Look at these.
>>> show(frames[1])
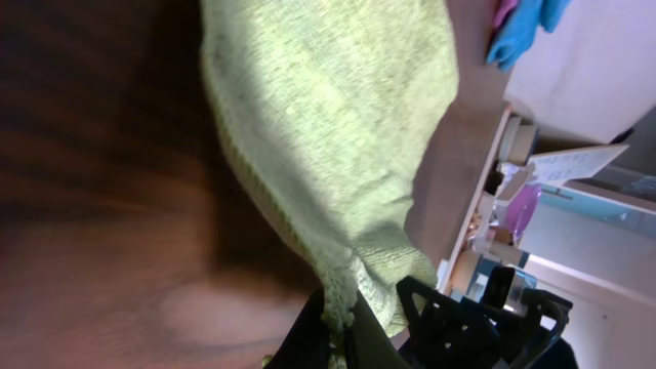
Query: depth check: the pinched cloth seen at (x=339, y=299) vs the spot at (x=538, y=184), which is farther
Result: the spot at (x=538, y=184)
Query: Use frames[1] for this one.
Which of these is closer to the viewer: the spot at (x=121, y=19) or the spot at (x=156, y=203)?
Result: the spot at (x=121, y=19)
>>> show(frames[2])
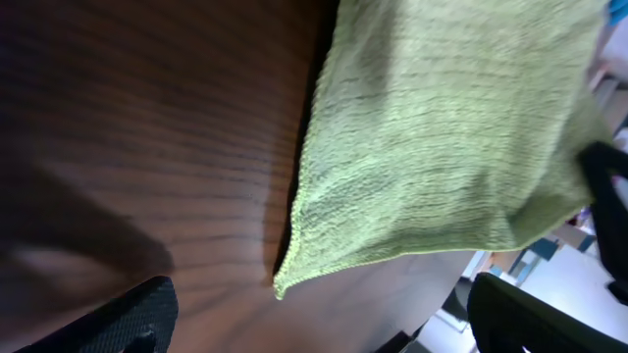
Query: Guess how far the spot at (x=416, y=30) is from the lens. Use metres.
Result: about 0.128 m
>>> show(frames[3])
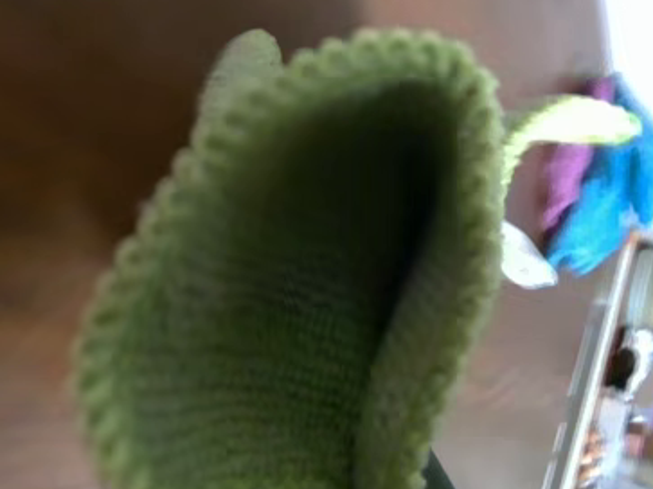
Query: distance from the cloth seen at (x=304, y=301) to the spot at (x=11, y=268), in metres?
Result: about 0.066 m
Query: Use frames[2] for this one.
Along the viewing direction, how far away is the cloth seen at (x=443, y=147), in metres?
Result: about 0.189 m
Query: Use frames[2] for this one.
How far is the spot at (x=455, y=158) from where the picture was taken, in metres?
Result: about 0.199 m
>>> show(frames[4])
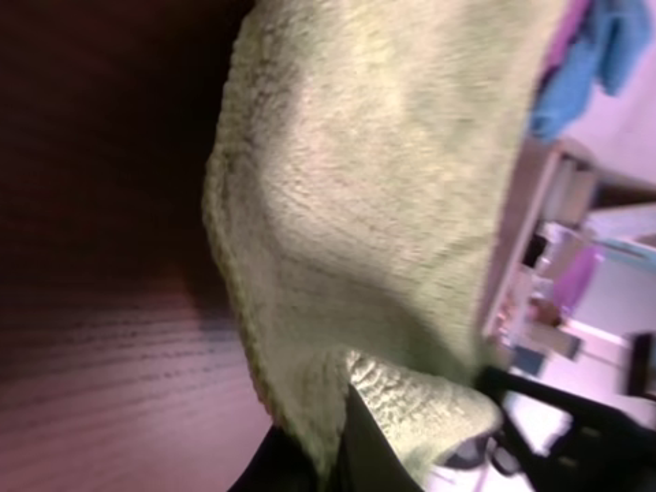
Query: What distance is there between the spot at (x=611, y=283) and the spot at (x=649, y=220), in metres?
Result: about 1.630 m
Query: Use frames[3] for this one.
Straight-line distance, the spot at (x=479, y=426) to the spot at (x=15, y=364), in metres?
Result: about 0.395 m
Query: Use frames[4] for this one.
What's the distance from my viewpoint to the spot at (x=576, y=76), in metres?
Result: about 0.402 m
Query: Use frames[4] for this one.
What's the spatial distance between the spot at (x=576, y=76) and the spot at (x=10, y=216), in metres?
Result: about 0.456 m
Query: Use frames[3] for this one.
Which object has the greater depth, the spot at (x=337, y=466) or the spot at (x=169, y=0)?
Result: the spot at (x=169, y=0)
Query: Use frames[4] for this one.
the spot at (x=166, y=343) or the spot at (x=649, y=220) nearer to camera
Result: the spot at (x=166, y=343)
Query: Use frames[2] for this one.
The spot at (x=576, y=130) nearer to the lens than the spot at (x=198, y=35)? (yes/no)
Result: no
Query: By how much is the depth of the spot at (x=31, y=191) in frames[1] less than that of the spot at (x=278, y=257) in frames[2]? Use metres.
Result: 0.067 m
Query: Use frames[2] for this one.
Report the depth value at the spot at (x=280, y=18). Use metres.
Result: about 0.085 m
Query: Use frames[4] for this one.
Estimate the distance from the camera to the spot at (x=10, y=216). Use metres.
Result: about 0.068 m
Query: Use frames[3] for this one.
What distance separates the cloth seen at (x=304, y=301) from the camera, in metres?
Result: about 0.078 m
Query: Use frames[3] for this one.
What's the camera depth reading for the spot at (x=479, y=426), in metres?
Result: about 0.449 m
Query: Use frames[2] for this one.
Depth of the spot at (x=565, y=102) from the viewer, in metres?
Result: about 0.194 m
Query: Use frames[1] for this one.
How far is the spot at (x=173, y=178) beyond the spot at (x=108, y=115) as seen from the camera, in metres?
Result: about 0.024 m
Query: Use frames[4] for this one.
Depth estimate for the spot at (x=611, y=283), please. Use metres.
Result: about 2.805 m
